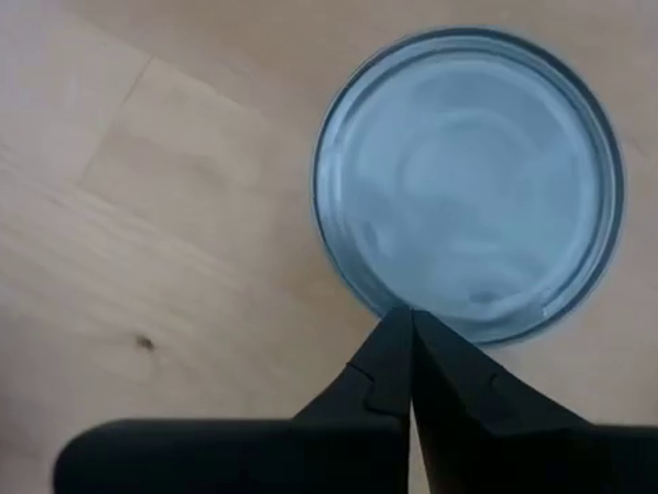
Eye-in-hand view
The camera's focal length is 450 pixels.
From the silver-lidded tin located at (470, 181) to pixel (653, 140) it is 8.5 cm.
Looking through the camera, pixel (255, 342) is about 14.7 cm away.
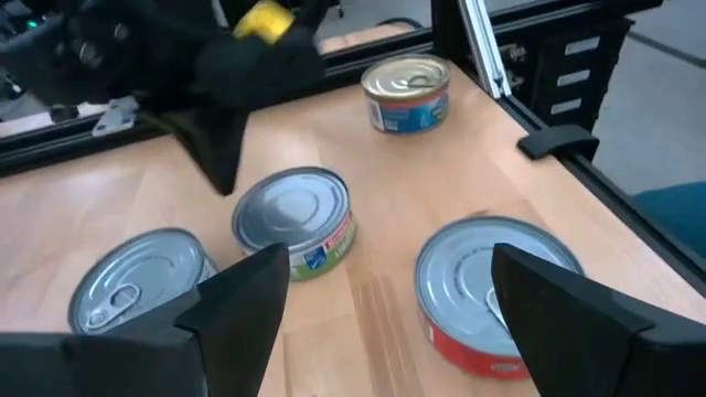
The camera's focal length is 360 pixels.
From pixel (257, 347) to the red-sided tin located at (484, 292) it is 13.7 cm.
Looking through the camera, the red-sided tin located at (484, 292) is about 18.5 cm away.
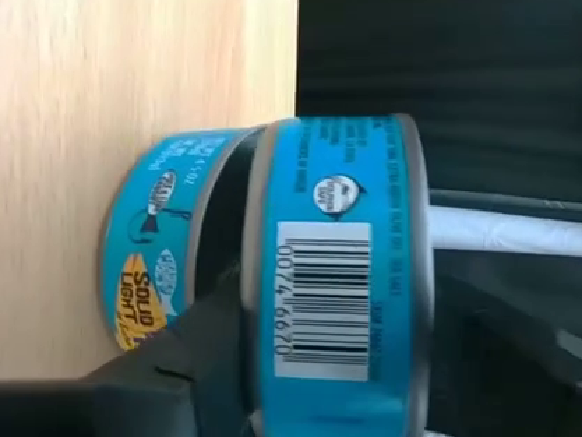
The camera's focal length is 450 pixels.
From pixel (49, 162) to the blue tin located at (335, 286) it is 7.3 cm.
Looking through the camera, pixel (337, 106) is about 111.2 cm away.
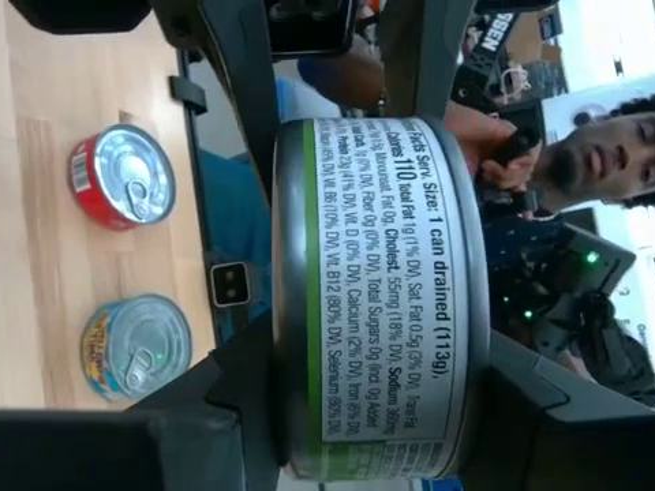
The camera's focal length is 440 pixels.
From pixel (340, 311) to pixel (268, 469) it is 3.0 cm.
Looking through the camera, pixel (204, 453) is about 4.5 cm away.
